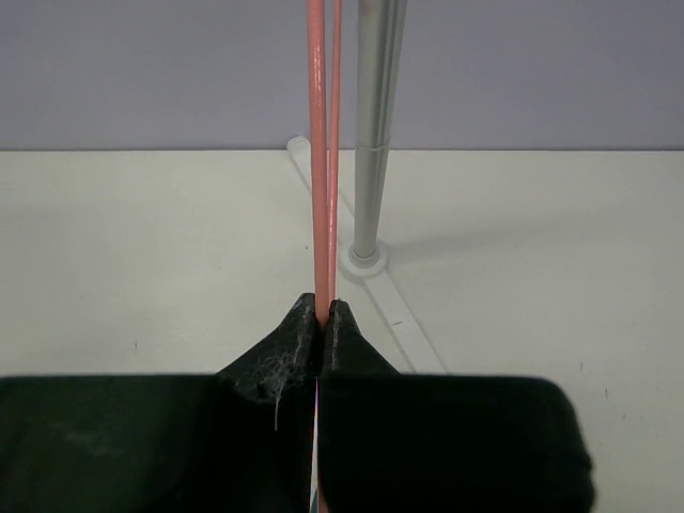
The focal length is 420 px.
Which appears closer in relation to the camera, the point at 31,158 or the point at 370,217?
the point at 370,217

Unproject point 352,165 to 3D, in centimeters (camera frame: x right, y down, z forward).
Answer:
(1.4, -12.8, 56.6)

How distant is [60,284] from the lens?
495 mm

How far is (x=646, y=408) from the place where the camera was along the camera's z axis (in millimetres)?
464

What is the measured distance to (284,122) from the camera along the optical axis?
0.527 metres

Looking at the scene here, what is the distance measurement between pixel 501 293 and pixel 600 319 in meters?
0.120

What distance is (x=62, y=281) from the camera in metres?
0.496

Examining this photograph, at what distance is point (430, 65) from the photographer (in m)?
0.450

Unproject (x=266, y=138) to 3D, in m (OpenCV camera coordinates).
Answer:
(-0.100, -0.161, 0.554)

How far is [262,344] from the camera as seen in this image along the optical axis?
0.098 meters

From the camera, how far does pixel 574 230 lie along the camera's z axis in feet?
1.774

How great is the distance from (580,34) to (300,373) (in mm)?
483

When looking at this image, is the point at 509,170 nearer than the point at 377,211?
No

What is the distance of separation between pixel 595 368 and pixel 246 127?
1.677ft

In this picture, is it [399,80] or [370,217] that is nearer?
[370,217]

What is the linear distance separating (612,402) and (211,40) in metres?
0.578

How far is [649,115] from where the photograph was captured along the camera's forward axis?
52.6cm
